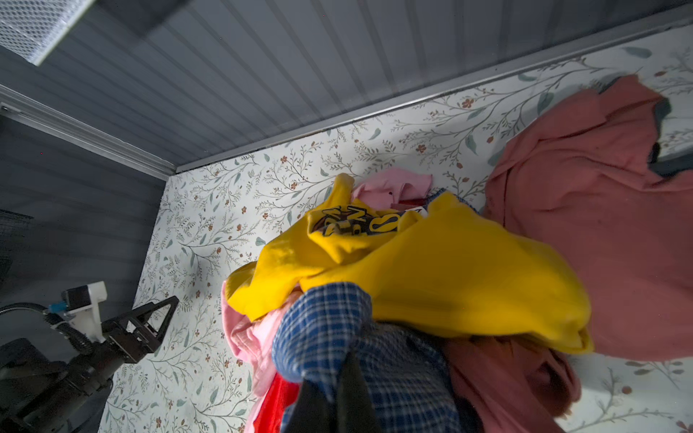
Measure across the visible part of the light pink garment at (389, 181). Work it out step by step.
True size ~ 5.8 cm
Edge pixels: (386, 169), (396, 203)
Apparent size = sqrt((396 - 386)**2 + (203 - 169)**2) = 35 px
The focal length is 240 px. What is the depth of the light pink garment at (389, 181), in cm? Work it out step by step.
Depth = focal length * true size / apparent size = 240 * 5.8 / 35 = 39.8 cm
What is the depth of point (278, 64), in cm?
42.6
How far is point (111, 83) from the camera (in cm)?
49.7
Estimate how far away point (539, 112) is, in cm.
32.7
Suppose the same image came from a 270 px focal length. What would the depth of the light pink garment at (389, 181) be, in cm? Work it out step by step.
Depth = focal length * true size / apparent size = 270 * 5.8 / 35 = 44.7 cm
